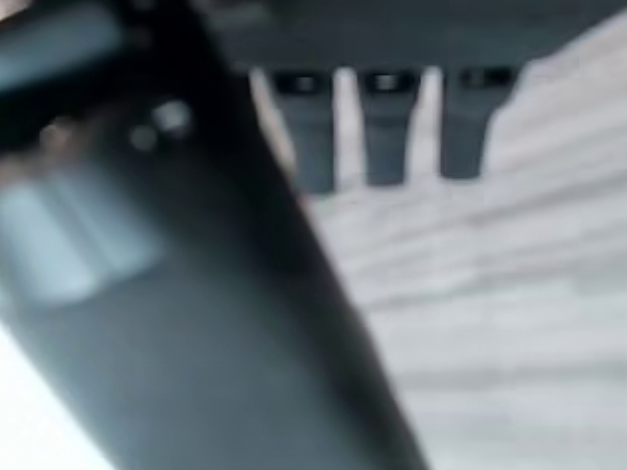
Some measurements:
Kindly provide the distance between pixel (376, 294) and pixel (467, 332).
(A) 325 mm (B) 217 mm
(B)
Give the depth of pixel (489, 110) relative to the camera.
(A) 241 mm (B) 123 mm (C) 62 mm
(B)
Quick check: how far is pixel (622, 147) from pixel (320, 88)?
(A) 663 mm (B) 1218 mm
(A)
